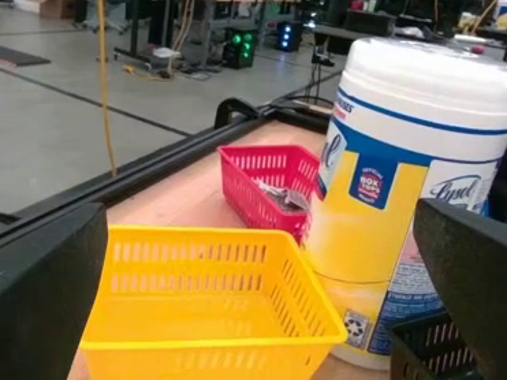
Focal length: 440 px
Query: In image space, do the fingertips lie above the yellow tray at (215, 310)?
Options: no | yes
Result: yes
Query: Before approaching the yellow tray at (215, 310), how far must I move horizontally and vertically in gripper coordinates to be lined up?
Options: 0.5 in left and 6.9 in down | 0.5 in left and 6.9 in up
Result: 0.5 in left and 6.9 in down
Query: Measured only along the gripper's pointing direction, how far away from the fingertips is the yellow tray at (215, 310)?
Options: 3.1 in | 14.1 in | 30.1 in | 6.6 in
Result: 6.6 in
